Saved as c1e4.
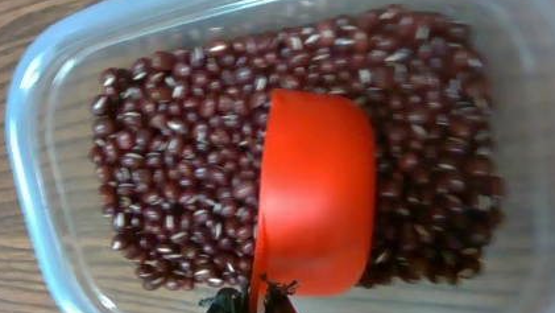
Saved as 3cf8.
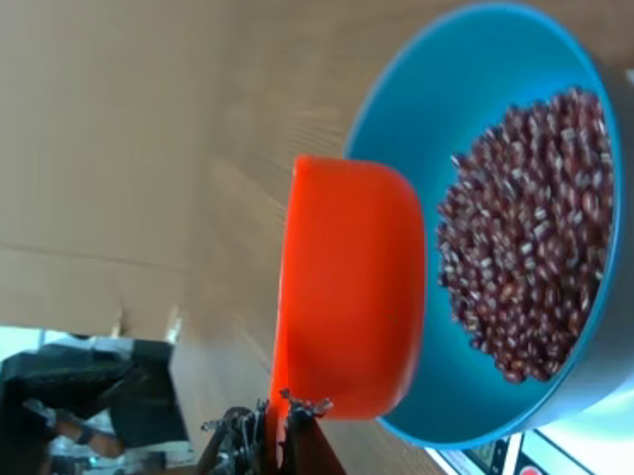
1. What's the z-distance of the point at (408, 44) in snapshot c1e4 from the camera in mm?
130
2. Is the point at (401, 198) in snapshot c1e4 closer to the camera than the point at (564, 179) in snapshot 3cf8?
yes
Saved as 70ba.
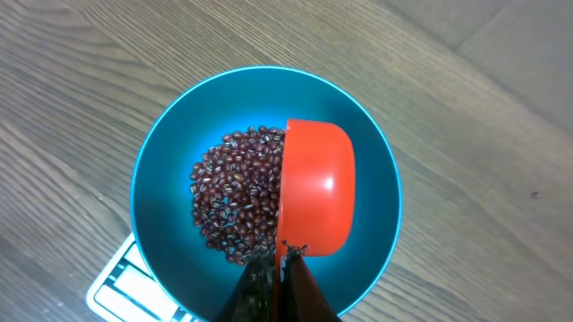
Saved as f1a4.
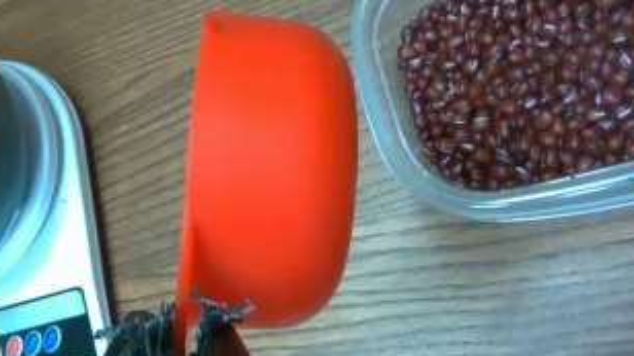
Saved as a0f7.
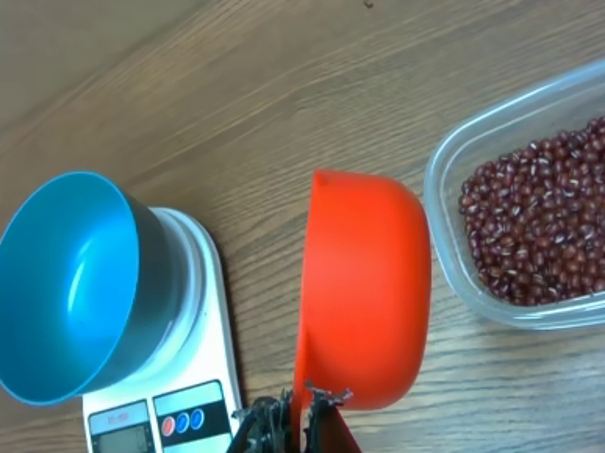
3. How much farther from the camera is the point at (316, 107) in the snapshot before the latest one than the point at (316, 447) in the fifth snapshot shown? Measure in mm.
22
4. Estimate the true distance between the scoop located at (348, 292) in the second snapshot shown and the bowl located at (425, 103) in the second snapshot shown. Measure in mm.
177
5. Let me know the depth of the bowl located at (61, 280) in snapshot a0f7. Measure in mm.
434
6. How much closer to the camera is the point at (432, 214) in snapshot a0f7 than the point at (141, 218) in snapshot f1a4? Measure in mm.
112
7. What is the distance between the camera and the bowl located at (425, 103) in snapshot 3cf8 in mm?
267
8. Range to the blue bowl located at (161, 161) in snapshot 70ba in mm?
190
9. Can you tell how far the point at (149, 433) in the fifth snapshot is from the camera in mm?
388
